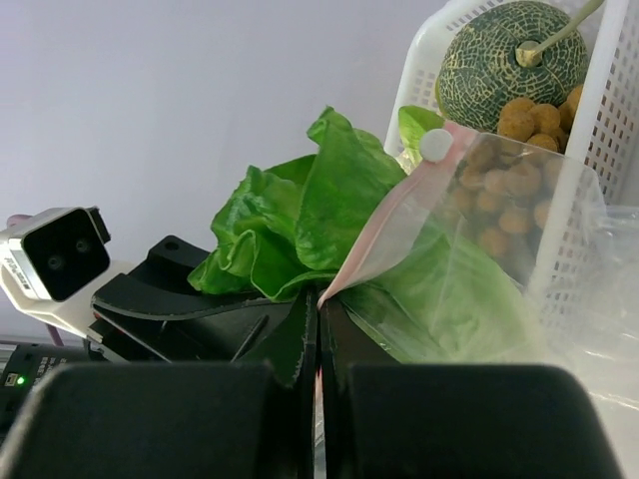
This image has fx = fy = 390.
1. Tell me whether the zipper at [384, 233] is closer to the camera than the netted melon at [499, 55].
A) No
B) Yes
B
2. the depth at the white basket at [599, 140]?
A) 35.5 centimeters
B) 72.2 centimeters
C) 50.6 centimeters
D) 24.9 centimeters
D
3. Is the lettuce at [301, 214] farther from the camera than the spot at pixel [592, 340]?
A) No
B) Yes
A
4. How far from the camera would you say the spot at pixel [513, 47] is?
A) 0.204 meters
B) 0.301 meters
B
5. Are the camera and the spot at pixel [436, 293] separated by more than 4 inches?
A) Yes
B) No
A
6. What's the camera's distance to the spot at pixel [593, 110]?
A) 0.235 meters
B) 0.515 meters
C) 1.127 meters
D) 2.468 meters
A
